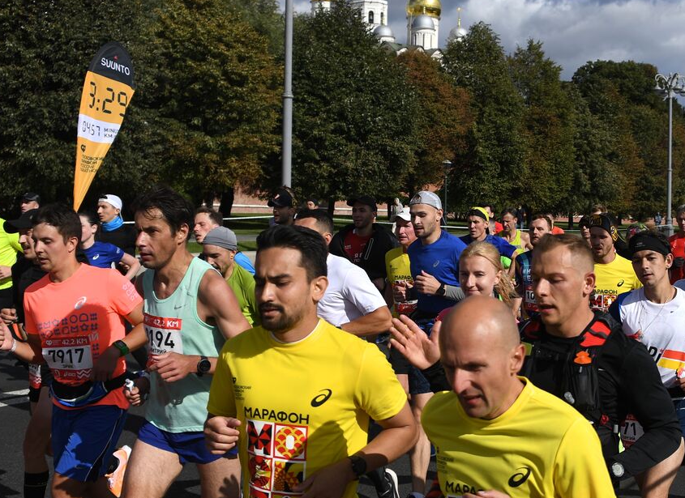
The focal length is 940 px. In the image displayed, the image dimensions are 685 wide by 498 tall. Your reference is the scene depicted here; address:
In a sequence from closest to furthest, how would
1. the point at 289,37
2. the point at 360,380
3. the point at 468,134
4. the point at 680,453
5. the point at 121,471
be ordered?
the point at 360,380 < the point at 680,453 < the point at 121,471 < the point at 289,37 < the point at 468,134

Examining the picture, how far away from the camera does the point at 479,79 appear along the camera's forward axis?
5917 centimetres

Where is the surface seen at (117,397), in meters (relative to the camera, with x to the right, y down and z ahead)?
(-1.12, 0.75, 4.75)

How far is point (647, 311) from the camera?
493 centimetres

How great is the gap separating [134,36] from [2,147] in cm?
623

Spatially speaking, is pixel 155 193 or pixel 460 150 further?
pixel 460 150

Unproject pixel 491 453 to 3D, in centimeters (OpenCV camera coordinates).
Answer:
(40, 55, 249)

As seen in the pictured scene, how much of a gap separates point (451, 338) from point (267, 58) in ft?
143

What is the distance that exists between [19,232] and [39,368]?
2.51 m

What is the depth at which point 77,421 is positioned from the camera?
4.69 metres

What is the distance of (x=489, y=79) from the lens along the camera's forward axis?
58.7m

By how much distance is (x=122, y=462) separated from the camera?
541 cm

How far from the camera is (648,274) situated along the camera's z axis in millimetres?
4849

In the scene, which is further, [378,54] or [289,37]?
[378,54]

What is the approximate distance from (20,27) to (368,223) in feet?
92.3

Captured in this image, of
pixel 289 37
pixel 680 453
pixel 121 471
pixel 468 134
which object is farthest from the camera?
pixel 468 134

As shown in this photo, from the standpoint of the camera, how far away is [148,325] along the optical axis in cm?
452

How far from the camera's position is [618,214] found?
71766 mm

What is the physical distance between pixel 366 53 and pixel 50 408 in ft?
139

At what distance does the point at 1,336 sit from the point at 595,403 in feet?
10.1

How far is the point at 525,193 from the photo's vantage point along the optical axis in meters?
60.1

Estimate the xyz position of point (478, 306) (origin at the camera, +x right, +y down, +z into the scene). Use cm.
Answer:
(36, 15, 248)

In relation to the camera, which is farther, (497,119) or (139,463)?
(497,119)
